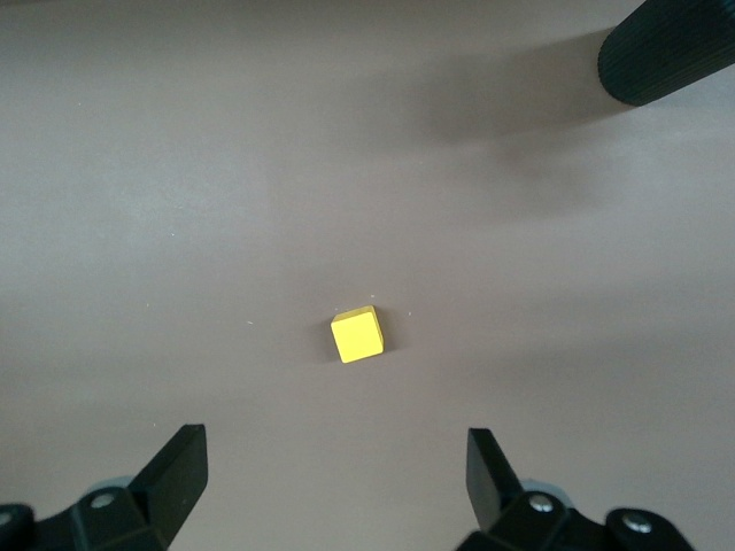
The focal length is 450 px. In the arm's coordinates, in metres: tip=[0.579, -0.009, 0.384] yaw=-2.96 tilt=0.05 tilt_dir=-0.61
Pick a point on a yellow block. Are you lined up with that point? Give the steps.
Yellow block: pixel (356, 327)
Spot straight below the gripper: (370, 301)
Gap right in the image ~ -0.014 m
Gap up in the image ~ -0.023 m
Image right, in the arm's axes = (cos(yaw), sin(yaw)) = (cos(-2.96), sin(-2.96)) = (-0.984, -0.181)
Image up, in the arm's axes = (-sin(yaw), cos(yaw)) = (0.181, -0.984)
Move = gap right * image right + gap up * image up = -0.014 * (-0.984, -0.181) + (-0.023) * (0.181, -0.984) = (0.010, 0.025) m
Target = tip + move = (0.579, -0.009) + (0.010, 0.025) = (0.589, 0.016) m
Length of the move = sqrt(0.010**2 + 0.025**2) = 0.027 m
Lined up (within 0.02 m)? 0.027 >= 0.02, so no
